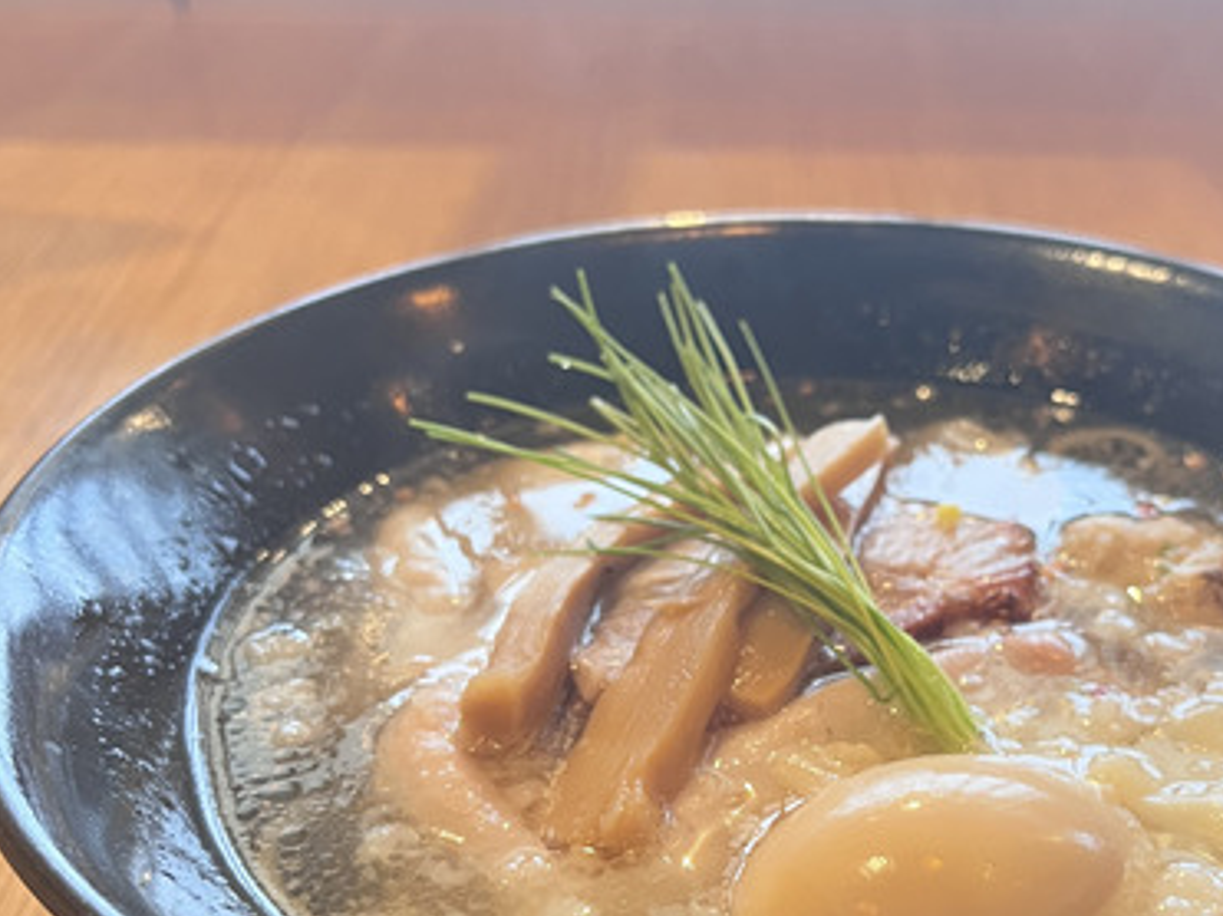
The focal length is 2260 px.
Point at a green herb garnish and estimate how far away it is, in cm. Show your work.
Location: (730, 492)
Opposite edges: (558, 301), (980, 736)
Apparent size = √((980 - 558)² + (736 - 301)²) = 606 px
Real size ≈ 9.6 cm
Distance from the camera = focal length × real size / apparent size = 2260 × 9.6 / 606 = 35.8 cm
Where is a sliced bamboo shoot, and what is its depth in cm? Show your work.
Location: (651, 723)
Opposite edges: (578, 848), (736, 574)
Apparent size = √((736 - 578)² + (848 - 574)²) = 316 px
Real size ≈ 4.7 cm
Distance from the camera = focal length × real size / apparent size = 2260 × 4.7 / 316 = 33.6 cm
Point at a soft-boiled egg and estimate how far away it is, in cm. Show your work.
Location: (931, 874)
Opposite edges: (733, 911), (1132, 838)
Apparent size = √((1132 - 733)² + (911 - 838)²) = 406 px
Real size ≈ 5.4 cm
Distance from the camera = focal length × real size / apparent size = 2260 × 5.4 / 406 = 30.1 cm
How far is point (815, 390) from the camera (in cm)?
43.5
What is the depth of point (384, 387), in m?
0.403
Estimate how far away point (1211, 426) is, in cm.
40.9
